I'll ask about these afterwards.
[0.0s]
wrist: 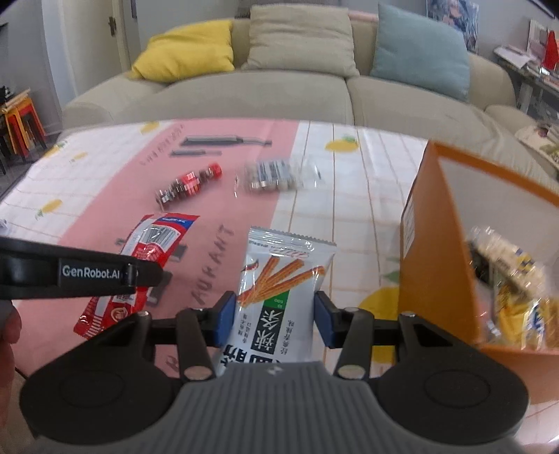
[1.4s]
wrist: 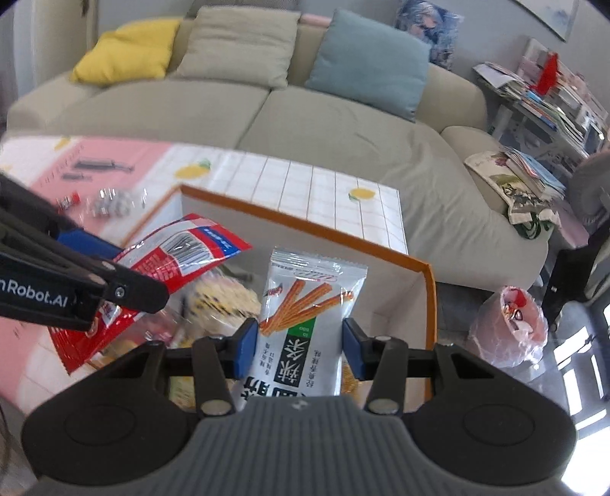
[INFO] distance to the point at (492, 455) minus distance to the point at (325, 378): -3.7 inches.
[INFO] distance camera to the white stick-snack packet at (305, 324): 5.6 inches.
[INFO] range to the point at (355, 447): 1.7 inches.
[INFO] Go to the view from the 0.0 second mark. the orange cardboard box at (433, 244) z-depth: 6.5 inches.
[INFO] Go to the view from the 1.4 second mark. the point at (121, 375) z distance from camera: 2.7 inches.
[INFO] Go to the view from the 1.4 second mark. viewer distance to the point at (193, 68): 32.7 inches.
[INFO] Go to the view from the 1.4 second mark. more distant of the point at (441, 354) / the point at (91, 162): The point at (91, 162).
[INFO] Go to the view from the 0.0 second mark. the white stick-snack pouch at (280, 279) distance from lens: 5.8 inches.
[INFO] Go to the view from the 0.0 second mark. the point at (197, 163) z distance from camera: 15.7 inches.
